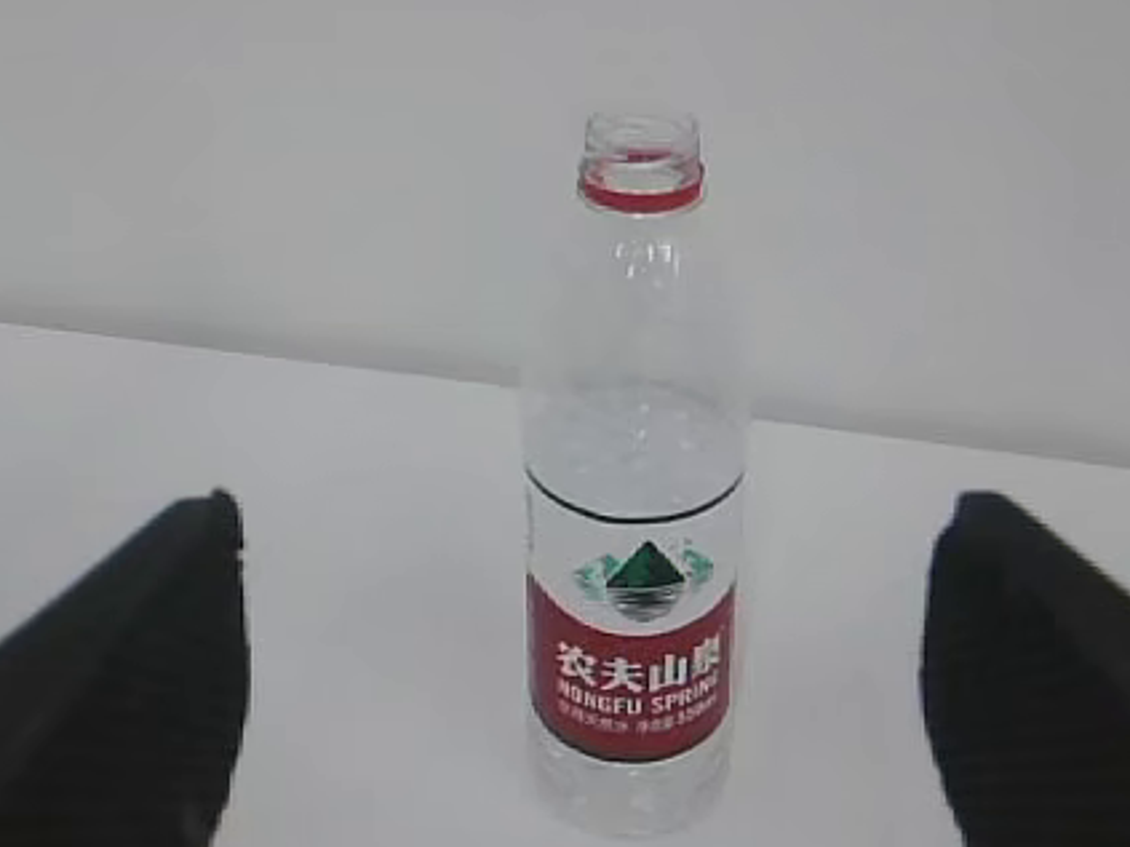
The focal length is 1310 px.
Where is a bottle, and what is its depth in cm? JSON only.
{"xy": [629, 386], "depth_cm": 33.6}
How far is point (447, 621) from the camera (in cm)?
48.4
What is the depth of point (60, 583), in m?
0.50
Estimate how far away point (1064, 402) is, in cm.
57.9
